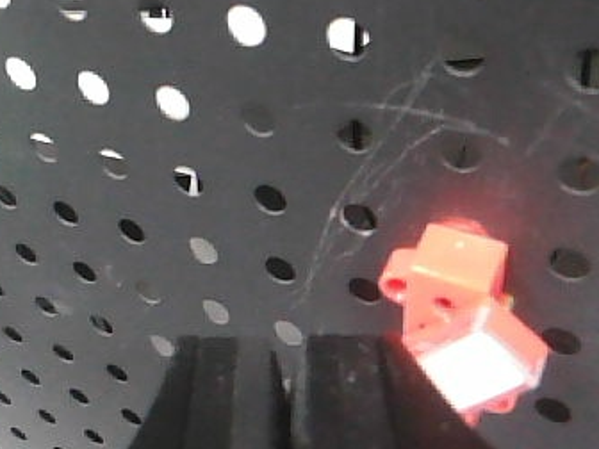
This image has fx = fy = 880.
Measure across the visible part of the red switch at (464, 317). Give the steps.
Physical size ≈ 3.4 cm
Opposite edges: (428, 227), (502, 412)
Size in pixels = √((502 − 428)² + (412 − 227)²) = 199 px
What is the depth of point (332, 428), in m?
0.085
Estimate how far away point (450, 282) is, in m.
0.135
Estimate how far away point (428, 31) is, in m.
0.128
